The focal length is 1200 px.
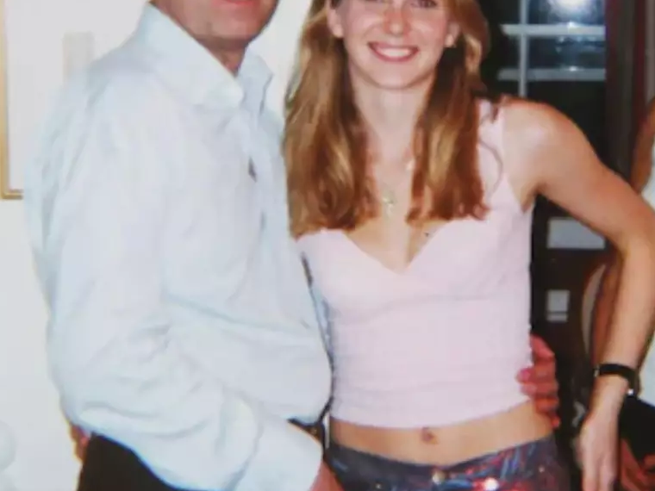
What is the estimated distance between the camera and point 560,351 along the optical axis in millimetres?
1531

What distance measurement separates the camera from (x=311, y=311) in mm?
1427

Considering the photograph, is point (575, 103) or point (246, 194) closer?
point (246, 194)

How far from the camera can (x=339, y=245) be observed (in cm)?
142

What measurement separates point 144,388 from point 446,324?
37 cm

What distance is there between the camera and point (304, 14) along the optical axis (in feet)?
5.00

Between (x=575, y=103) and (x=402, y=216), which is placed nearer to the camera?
(x=402, y=216)

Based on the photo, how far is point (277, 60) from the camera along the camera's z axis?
5.01 feet

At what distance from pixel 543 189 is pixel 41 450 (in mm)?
742

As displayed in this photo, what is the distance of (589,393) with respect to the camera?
5.16 feet

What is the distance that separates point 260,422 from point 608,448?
1.50 feet

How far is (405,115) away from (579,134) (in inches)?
8.3

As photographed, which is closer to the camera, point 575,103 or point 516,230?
point 516,230

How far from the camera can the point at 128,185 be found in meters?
1.28

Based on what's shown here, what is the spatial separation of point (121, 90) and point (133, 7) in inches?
10.4

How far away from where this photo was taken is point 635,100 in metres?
1.76

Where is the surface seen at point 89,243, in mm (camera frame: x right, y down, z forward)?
(-250, -2, 1269)

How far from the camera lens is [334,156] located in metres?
1.45

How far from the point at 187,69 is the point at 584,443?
0.66 metres

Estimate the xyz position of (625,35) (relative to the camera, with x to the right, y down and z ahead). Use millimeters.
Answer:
(498, -351, 1993)

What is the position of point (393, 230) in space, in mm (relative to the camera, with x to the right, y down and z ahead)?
(78, -18, 1421)
